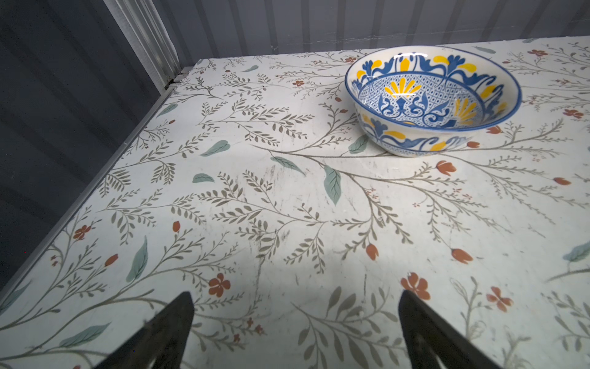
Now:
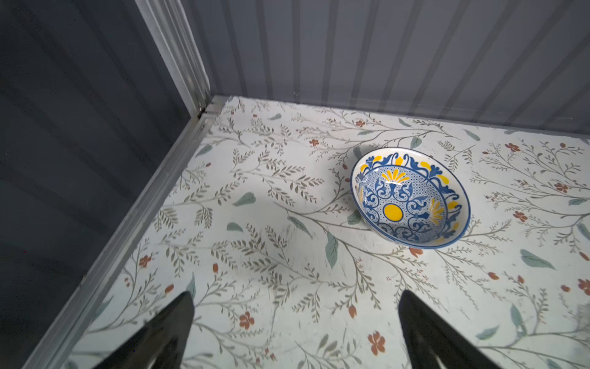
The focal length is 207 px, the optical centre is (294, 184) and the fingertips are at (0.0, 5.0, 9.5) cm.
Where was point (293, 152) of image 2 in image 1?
[273, 95]
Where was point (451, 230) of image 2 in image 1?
[496, 113]
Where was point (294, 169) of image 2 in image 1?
[276, 110]
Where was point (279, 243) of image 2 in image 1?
[262, 186]
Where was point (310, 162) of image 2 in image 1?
[295, 101]
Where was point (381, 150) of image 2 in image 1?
[380, 53]
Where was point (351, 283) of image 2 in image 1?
[364, 217]
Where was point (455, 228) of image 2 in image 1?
[502, 109]
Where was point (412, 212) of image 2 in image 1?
[432, 125]
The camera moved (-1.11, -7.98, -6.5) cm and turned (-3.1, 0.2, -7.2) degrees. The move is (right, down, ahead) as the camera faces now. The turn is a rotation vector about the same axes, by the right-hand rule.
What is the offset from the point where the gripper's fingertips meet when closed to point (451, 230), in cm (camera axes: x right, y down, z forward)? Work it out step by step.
In image 1: (496, 113)
Lens distortion: small
Corrected for the turn = (496, 113) rotated by (3.1, -0.2, 7.2) degrees = (506, 127)
Parallax in y = 127 - 230 = -103 px
Pixels from centre = 127 - 184 = -57 px
Depth = (focal length × move down - pixels from centre × move ahead) / parallax = (207 × (-7.98) - (-57) × (-6.5)) / (-103) = (-1651.86 - 370.5) / (-103) = -2022.36 / (-103) = 19.6 cm
Right of the camera ≈ 14.9 cm
Down from the camera ≈ 4.1 cm
Offset = (right, down, depth) - fingertips = (14.9, 4.1, 19.6) - (0.0, 5.0, 9.5) = (14.9, -0.9, 10.1) cm
If I closed now, would that point be between the fingertips? no
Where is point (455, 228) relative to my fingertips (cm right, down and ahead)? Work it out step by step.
In image 1: (502, 109)
Lens distortion: small
Corrected for the turn = (502, 109) rotated by (3.1, -0.2, 7.2) degrees = (513, 124)
Parallax in y = 124 - 228 = -104 px
Pixels from centre = 124 - 184 = -60 px
Depth = (focal length × move down - pixels from centre × move ahead) / parallax = (207 × (-7.98) - (-60) × (-6.5)) / (-104) = (-1651.86 - 390) / (-104) = -2041.86 / (-104) = 19.6 cm
Right of the camera ≈ 15.3 cm
Down from the camera ≈ 3.9 cm
Offset = (right, down, depth) - fingertips = (15.3, 3.9, 19.6) - (0.0, 5.0, 9.5) = (15.3, -1.1, 10.1) cm
If I closed now, would that point be between the fingertips? no
